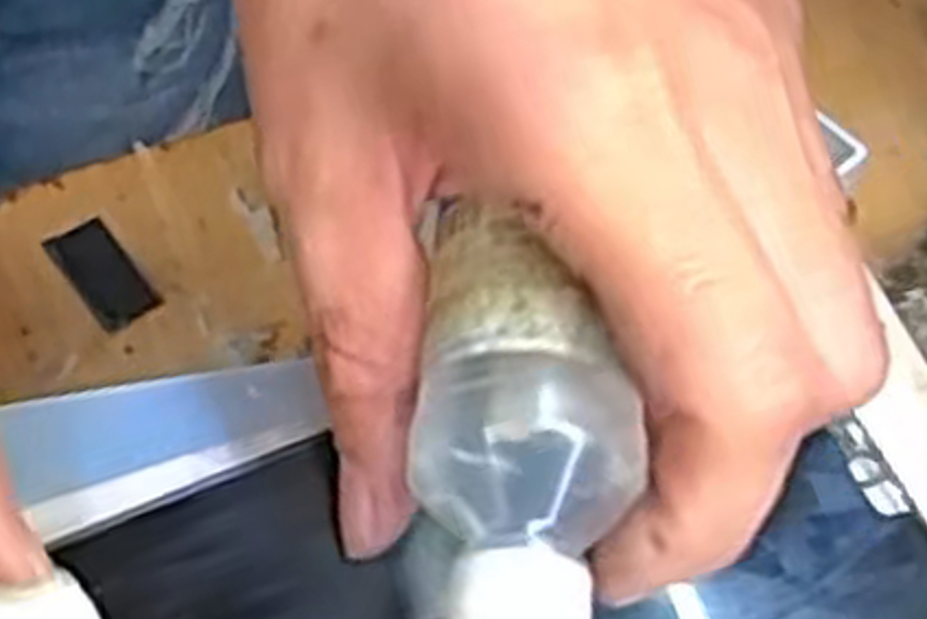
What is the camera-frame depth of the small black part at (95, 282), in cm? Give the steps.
Edge pixels: (66, 231), (137, 322)
True span parallel to the image plane ≈ 3.4 cm
Apparent span = sqrt((137 - 66)^2 + (322 - 231)^2) = 115 px
Focal length ≈ 1530 px
Depth = focal length * true span / apparent span = 1530 * 3.4 / 115 = 45.2 cm
